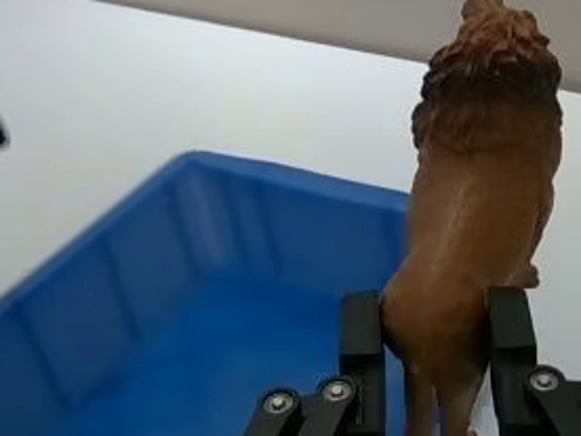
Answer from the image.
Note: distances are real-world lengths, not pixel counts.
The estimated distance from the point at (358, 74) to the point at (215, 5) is 17.8 centimeters.
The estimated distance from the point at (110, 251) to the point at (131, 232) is 1.4 centimeters.
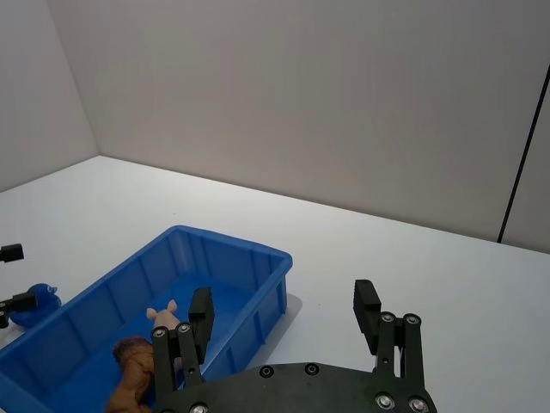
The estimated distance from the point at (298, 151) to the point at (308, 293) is 26.0 centimeters.
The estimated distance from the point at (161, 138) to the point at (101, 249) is 31.2 centimeters.
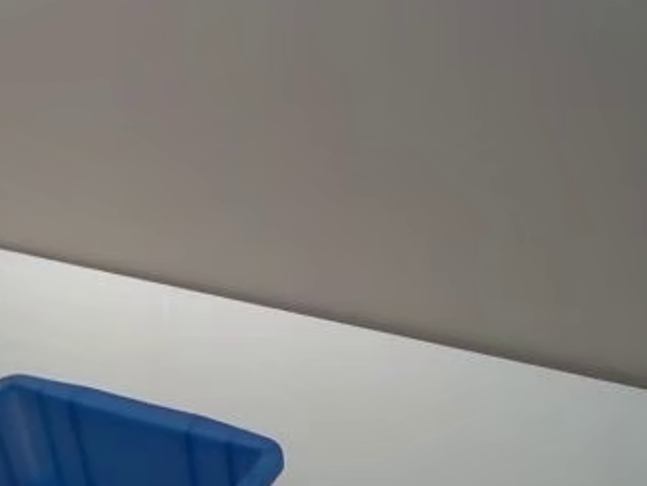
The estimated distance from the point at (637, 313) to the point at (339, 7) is 26.7 centimeters.
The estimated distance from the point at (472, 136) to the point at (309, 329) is 18.4 centimeters.
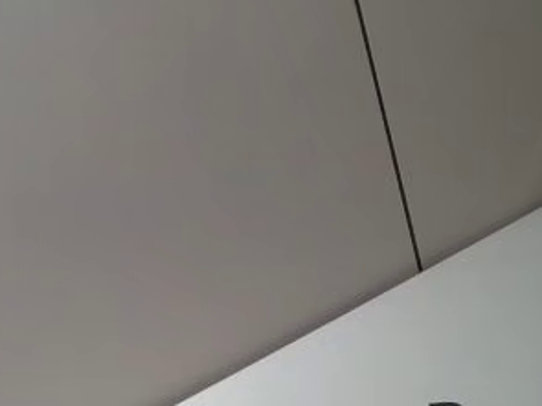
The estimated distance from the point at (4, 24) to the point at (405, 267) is 39.5 centimeters.
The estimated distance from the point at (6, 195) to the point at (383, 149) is 31.3 centimeters.
